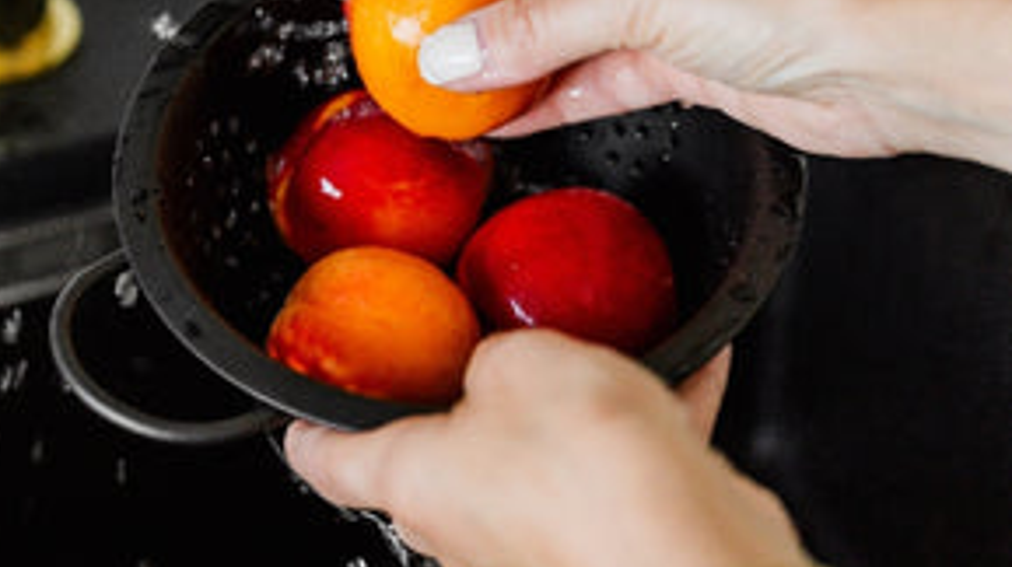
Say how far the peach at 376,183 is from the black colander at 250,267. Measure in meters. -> 0.045 m
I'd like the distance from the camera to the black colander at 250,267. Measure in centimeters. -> 98.5 cm
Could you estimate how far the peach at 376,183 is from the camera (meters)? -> 0.981 m
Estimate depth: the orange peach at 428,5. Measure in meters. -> 0.957 m
